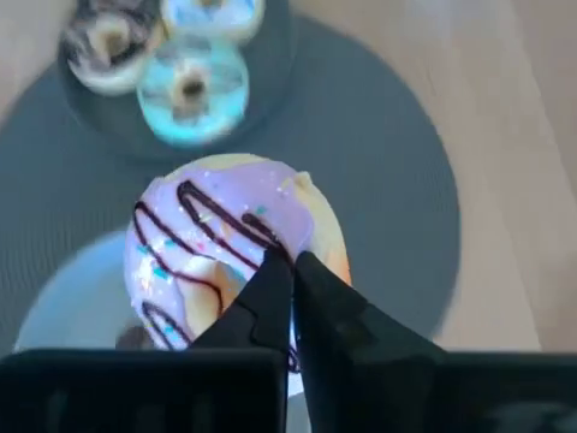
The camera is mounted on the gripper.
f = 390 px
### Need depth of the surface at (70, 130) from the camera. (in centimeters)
around 30.1 centimeters

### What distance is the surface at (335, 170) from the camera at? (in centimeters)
around 29.0 centimeters

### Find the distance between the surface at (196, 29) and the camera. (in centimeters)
around 28.6 centimeters

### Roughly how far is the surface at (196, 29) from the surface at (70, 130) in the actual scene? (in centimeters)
around 13.0 centimeters

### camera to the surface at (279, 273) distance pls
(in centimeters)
around 9.2 centimeters

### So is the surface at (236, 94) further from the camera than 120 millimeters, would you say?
yes

